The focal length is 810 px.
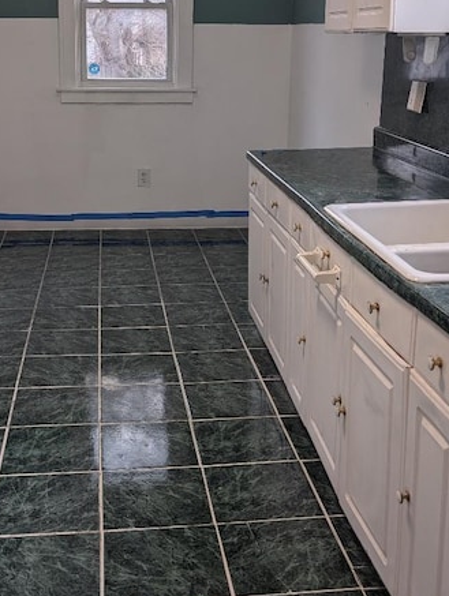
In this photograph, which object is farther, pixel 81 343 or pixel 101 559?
pixel 81 343

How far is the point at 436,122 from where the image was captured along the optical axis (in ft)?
9.90

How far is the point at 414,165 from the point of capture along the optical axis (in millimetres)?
3123

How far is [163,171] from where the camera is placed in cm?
547

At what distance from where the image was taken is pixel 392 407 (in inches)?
75.2

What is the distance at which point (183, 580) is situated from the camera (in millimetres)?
2183

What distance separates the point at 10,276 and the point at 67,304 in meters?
0.61

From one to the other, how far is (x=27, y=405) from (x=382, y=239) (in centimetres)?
146

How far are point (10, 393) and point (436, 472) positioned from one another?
1931mm

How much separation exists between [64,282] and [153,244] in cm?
91

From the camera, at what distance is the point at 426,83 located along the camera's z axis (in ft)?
10.1

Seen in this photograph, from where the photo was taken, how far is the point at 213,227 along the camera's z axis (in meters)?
5.64

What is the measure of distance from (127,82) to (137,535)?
11.8 feet

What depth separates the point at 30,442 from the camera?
2.82 meters

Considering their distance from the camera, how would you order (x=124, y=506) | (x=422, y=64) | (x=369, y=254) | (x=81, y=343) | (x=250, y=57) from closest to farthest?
(x=369, y=254), (x=124, y=506), (x=422, y=64), (x=81, y=343), (x=250, y=57)

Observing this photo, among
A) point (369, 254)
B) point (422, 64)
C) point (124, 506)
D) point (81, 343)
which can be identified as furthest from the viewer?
point (81, 343)

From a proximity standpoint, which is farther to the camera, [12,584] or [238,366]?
[238,366]

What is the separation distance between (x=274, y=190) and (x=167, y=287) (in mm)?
1439

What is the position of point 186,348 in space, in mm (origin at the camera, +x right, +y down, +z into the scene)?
(-169, 216, 3615)

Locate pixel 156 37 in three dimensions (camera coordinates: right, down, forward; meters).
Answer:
(-0.45, -1.72, 5.22)

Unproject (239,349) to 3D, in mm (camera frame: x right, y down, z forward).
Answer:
(63, 220, 3605)

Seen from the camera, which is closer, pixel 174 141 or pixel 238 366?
pixel 238 366

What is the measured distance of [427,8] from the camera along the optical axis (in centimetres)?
259
